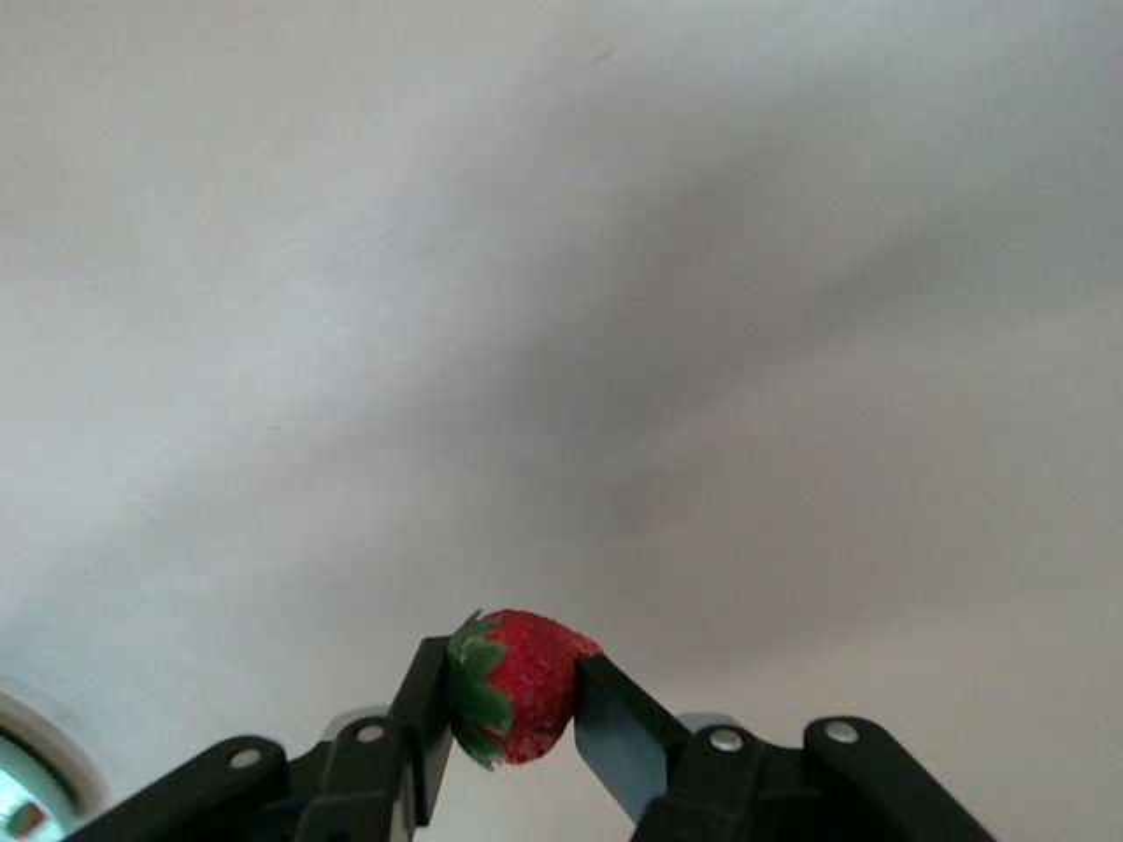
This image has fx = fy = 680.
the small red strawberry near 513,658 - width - 27 mm
